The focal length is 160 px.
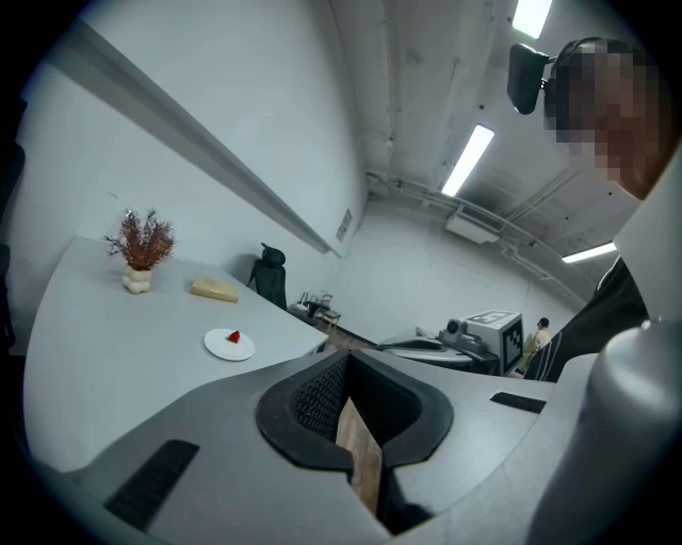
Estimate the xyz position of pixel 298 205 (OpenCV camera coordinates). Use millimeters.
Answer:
(-458, -661, 1499)

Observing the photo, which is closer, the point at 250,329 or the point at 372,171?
the point at 250,329

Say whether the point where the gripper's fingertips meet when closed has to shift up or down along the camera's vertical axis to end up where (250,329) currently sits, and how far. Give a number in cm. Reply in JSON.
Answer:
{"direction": "down", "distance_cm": 16.6}

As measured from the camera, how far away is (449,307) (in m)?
2.922

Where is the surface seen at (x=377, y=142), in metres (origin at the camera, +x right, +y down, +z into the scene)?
(0.473, -1.906, 1.955)

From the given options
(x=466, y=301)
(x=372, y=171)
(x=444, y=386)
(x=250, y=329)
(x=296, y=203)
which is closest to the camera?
(x=444, y=386)

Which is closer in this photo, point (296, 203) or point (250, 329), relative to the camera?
point (250, 329)

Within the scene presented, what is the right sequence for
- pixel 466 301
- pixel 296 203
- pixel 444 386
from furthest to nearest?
pixel 466 301
pixel 296 203
pixel 444 386

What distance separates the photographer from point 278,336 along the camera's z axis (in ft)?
1.964

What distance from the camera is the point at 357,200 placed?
2.883 metres

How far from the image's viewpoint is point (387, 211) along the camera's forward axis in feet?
11.085

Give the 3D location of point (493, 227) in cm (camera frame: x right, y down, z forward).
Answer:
(263.3, -80.5, 221.0)

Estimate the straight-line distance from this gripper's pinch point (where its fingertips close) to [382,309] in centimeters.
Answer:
325.1

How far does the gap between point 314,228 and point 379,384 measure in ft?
6.592

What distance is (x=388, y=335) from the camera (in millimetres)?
3123

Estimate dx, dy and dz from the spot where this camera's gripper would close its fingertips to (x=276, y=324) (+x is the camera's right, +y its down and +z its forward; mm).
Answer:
(-330, 190, 596)

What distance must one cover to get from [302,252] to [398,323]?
2.307 meters

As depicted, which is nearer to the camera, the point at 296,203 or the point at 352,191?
the point at 296,203

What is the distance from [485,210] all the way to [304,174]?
2.682 m

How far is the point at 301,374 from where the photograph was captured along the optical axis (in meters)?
0.069

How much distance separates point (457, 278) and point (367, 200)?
2.563 m

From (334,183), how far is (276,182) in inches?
38.94

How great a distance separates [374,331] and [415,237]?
213.4 centimetres

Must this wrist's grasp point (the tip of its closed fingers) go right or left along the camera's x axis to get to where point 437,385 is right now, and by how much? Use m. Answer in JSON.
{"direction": "right", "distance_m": 0.031}

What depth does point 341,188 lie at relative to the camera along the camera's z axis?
2156mm

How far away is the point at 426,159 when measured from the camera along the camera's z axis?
6.497 ft

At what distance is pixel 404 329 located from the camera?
3.070 meters
